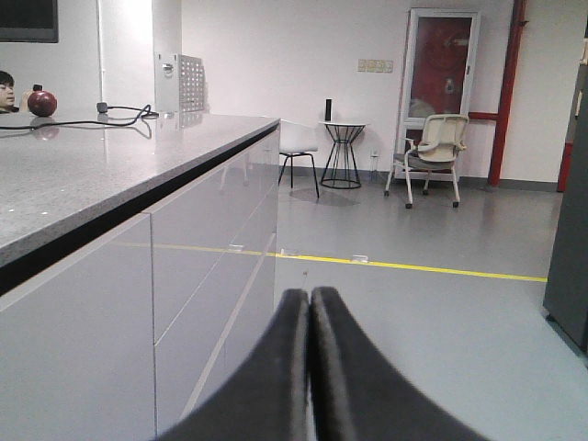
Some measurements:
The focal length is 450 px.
pixel (470, 275) camera distance: 2.7 meters.
pixel (390, 293) vs pixel (522, 354) nearer: Pixel (522, 354).
pixel (347, 293) depth value: 2.4 meters.
pixel (563, 242) depth (from camera): 2.1 meters.
pixel (447, 325) depth from viewpoint: 2.2 meters.
viewer distance to pixel (392, 327): 2.1 meters.
